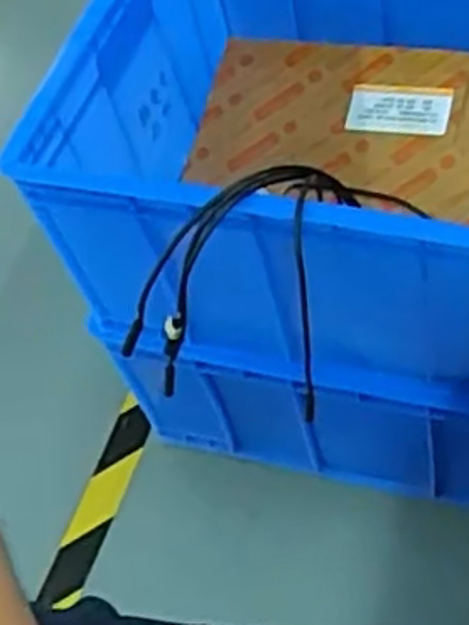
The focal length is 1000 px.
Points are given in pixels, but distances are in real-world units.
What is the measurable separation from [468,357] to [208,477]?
15.46 inches

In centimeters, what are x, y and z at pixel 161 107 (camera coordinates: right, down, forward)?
(-7.0, -19.9, 97.1)

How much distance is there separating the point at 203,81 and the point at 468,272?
0.432 metres

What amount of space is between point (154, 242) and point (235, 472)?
1.279 ft

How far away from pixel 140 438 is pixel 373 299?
1.372ft

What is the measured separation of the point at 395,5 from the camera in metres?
1.016

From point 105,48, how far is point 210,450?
0.451 m

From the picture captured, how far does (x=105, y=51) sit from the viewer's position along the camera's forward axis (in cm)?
87.2

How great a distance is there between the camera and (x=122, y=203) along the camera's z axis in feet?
2.504

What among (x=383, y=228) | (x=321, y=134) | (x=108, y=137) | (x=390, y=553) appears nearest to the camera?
(x=383, y=228)

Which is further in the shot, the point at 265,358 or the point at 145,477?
the point at 145,477

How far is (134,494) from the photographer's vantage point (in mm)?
1111

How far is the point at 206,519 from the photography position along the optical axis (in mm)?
1106

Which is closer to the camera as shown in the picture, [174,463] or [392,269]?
[392,269]

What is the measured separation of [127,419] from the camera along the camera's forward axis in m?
1.131

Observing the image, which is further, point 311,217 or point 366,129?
point 366,129

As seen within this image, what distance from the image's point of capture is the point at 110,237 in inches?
31.99

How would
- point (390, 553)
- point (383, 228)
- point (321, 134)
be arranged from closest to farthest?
point (383, 228) → point (321, 134) → point (390, 553)

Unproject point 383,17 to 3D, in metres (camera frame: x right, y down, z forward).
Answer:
(0.158, -0.312, 1.036)

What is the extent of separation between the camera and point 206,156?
999mm

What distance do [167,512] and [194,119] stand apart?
1.387 feet

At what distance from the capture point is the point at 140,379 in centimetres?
104.1

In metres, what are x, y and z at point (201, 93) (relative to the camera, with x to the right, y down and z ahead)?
(-0.034, -0.226, 1.031)
